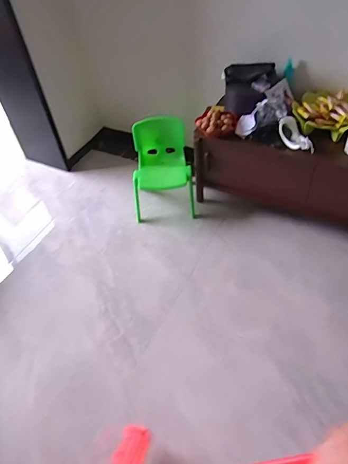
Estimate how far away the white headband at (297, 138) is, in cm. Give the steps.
Edges: (285, 116), (312, 153)
Physical span ≈ 17.7 cm
Span in the image = sqrt((312 - 285)^2 + (153 - 116)^2) = 46 px
Focal length ≈ 360 px
Distance from the camera = focal length * physical span / span in the image = 360 * 17.7 / 46 = 138.5 cm
